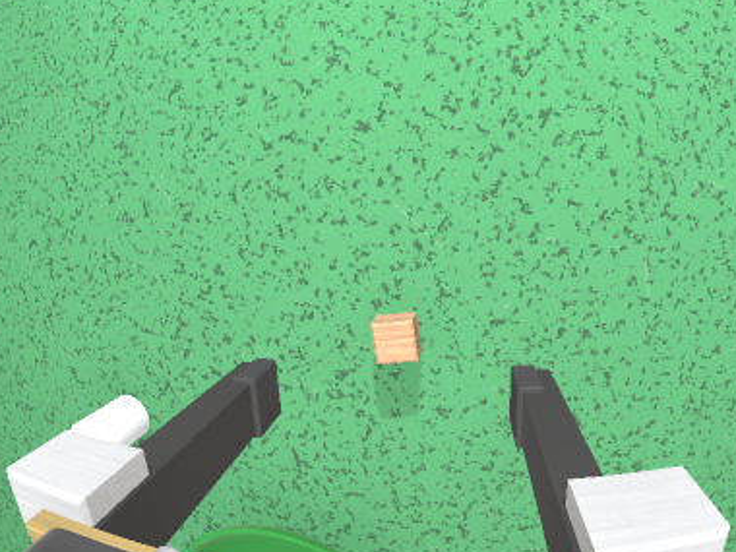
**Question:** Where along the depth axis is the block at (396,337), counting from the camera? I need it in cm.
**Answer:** Its depth is about 20.3cm.

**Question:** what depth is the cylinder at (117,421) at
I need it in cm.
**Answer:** It's roughly 23.3cm from the lens.

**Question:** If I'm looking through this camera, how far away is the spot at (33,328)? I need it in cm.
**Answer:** Maybe 26.6cm.

